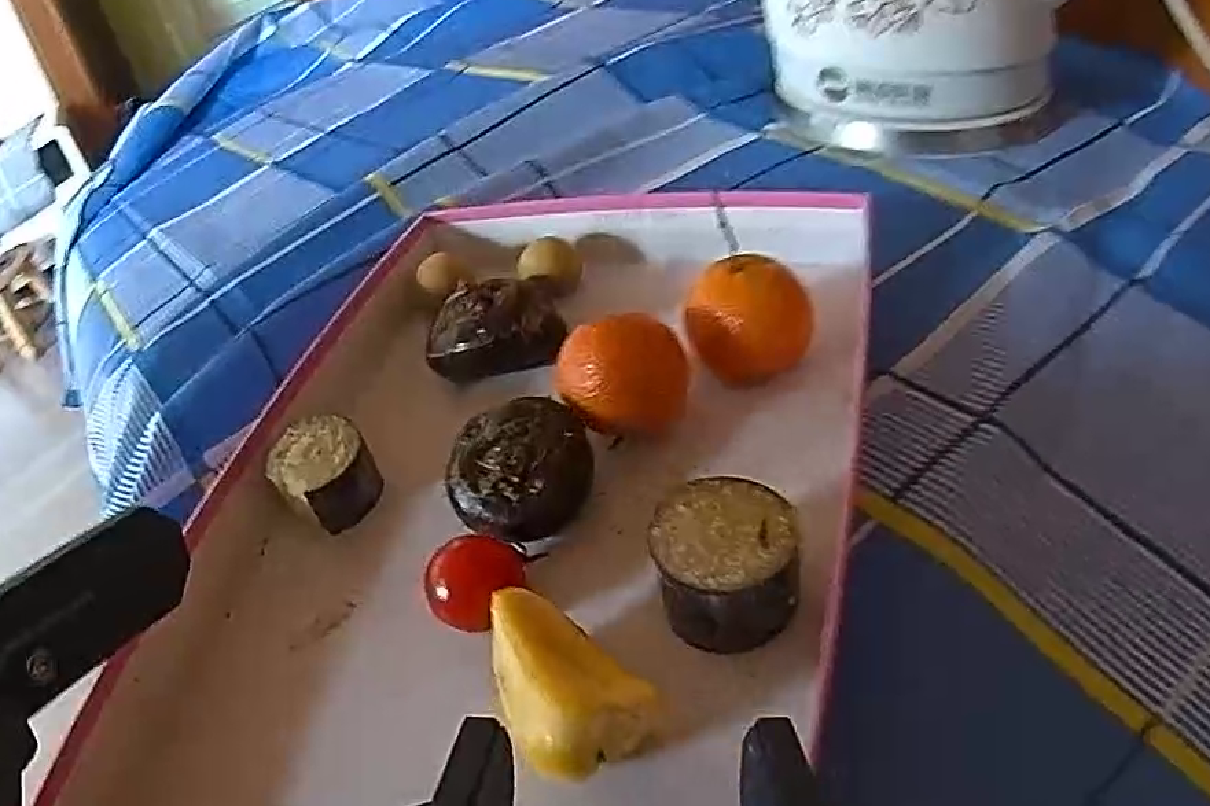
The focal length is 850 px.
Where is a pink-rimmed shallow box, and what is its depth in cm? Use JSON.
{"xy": [234, 749], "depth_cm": 21.3}
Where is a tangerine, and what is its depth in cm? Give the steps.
Pixel: (624, 371)
Edges: (555, 371), (688, 376)
Apparent span = √((688 − 555)² + (376 − 371)²) = 133 px
Actual span ≈ 3.9 cm
Distance = focal length × actual span / apparent span = 850 × 3.9 / 133 = 24.9 cm
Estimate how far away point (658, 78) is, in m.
0.455
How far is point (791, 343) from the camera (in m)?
0.256
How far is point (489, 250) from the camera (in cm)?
34.3
